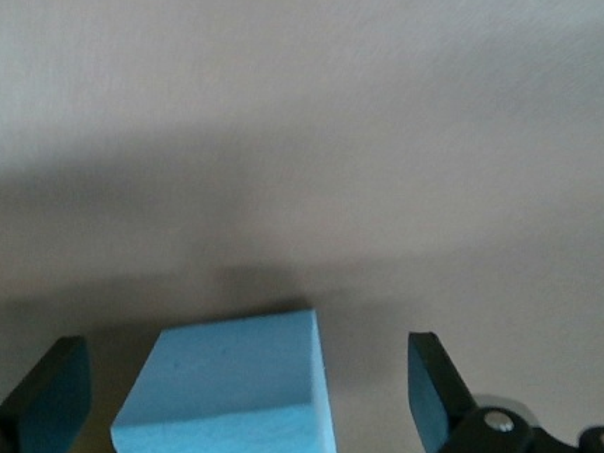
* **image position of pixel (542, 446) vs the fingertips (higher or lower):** lower
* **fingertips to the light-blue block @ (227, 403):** 21 millimetres
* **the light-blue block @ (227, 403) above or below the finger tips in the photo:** below
